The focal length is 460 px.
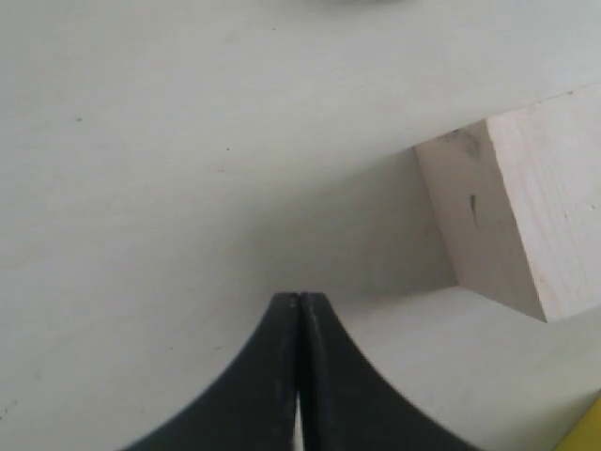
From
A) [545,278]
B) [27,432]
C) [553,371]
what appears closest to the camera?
[545,278]

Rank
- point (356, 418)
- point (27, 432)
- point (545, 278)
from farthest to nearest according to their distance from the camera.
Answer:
point (27, 432) → point (545, 278) → point (356, 418)

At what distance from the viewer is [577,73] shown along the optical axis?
10.16 inches

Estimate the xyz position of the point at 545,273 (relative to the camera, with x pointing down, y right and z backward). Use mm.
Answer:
(26, 92, -173)

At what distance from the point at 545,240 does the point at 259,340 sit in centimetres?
13.0

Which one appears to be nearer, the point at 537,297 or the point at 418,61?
the point at 537,297

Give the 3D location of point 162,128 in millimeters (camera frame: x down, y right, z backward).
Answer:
(-39, -70, -238)

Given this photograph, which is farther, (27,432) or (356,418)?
(27,432)

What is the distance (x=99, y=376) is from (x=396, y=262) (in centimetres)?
16.3

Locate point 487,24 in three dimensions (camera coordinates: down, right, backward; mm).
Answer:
(-98, 103, -254)

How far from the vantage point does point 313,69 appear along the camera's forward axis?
245 mm

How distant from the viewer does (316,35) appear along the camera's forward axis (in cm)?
24.6

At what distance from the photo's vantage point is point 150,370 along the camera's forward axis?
23.7 centimetres

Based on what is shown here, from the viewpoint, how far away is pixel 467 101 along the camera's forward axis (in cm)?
25.3

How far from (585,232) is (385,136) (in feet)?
0.349

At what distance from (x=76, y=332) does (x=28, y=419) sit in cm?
4.9

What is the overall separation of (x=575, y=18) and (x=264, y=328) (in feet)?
0.860

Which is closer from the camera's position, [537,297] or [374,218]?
[537,297]

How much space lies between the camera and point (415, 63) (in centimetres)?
25.0

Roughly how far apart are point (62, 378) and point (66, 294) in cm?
4.2

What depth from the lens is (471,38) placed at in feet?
0.830

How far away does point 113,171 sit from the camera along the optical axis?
0.236 m

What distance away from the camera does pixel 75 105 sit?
0.771 ft
